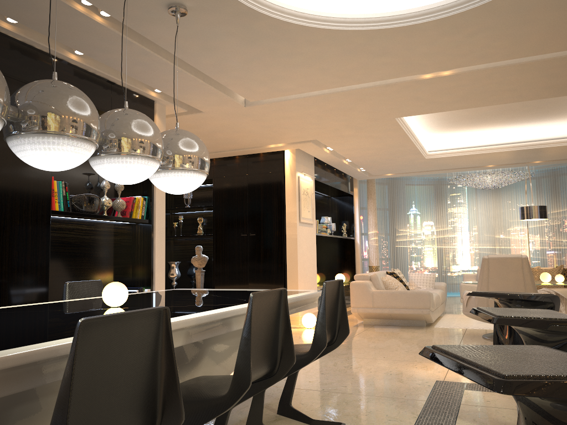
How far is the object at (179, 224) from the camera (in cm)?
847.9
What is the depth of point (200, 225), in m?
8.284
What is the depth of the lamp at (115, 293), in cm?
246.7
